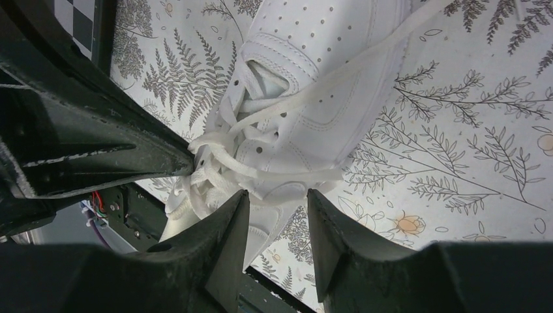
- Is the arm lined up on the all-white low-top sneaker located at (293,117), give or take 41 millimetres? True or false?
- True.
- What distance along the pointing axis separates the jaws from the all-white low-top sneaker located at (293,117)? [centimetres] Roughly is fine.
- 4 centimetres.
